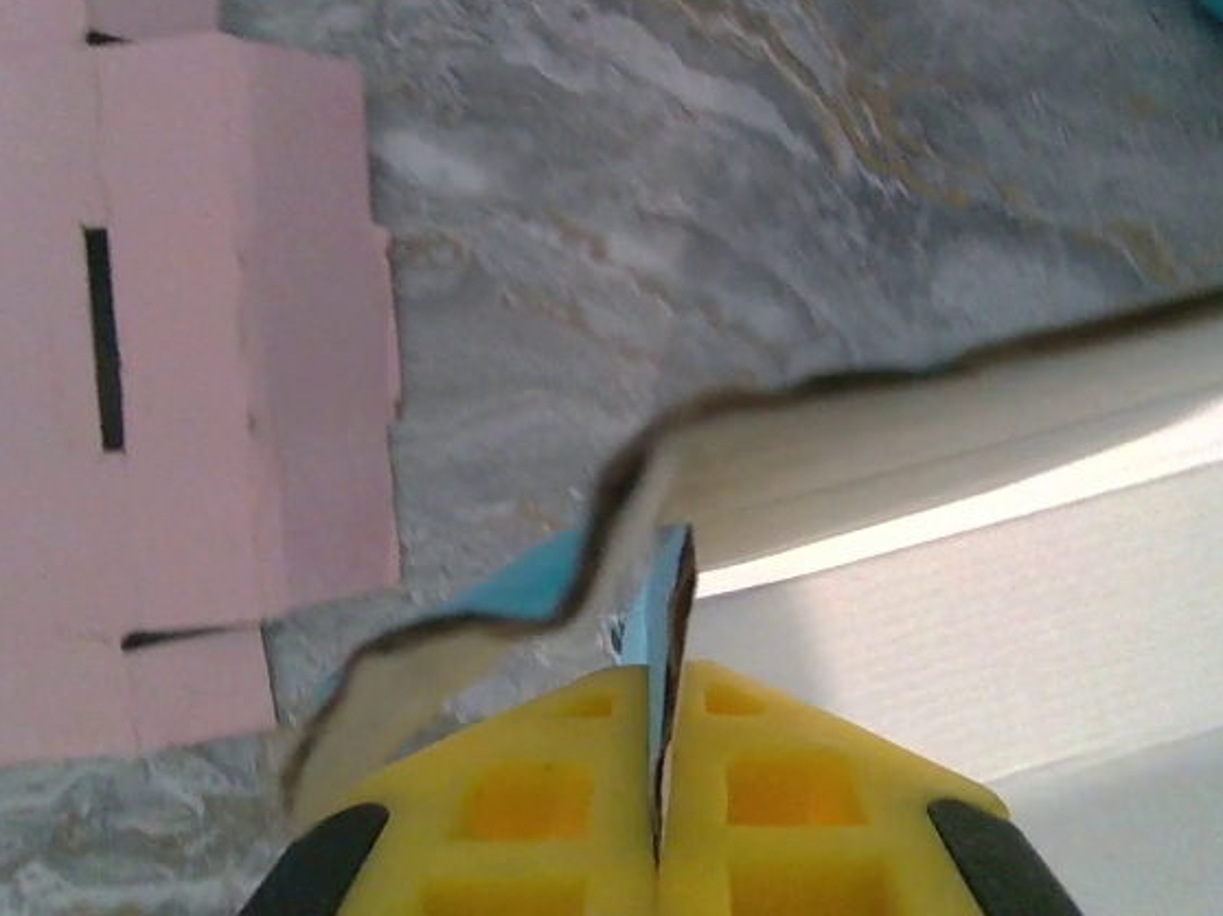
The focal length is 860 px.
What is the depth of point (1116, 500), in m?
0.21
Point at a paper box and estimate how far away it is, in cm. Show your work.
Pixel: (163, 384)
Endpoints: (163, 42), (163, 741)
Apparent size = 741 - 42 = 699 px
True size ≈ 15.7 cm
Depth = focal length × true size / apparent size = 860 × 15.7 / 699 = 19.3 cm
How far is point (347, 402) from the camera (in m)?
0.20
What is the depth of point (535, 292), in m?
0.22
